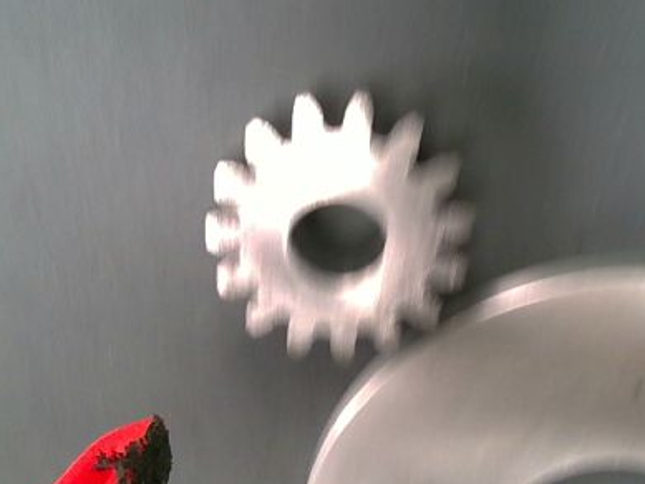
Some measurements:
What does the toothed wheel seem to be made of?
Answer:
It seems to be made of metal.
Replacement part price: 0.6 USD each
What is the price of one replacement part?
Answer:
One replacement part costs 0.6 USD.
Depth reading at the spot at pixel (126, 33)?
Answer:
4.5in
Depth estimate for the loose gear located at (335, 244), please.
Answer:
4.5in
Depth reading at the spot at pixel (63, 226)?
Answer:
5.0in
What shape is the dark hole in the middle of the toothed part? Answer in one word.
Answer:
Oval
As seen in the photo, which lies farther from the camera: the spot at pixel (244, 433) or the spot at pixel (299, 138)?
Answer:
the spot at pixel (244, 433)
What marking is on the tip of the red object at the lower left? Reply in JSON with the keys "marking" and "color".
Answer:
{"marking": "rough patch", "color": "black"}
